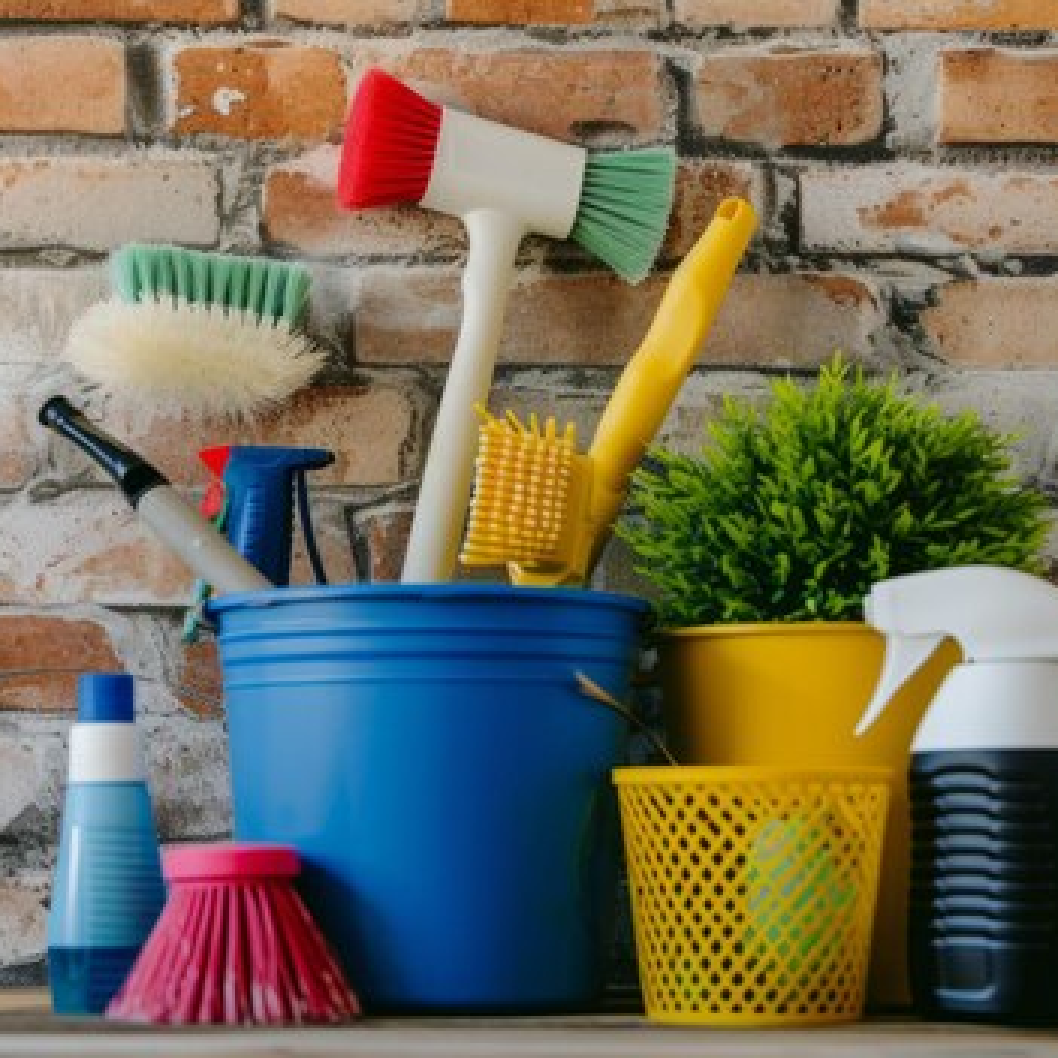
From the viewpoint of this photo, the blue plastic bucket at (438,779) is 1446 millimetres away.
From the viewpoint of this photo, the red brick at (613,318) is 1644 millimetres away.
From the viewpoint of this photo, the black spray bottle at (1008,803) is 1391 millimetres away.
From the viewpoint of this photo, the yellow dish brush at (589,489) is 1536 millimetres away.
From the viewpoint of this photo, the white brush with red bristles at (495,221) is 1598 millimetres away.
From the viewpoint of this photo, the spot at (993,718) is 1402 millimetres away.
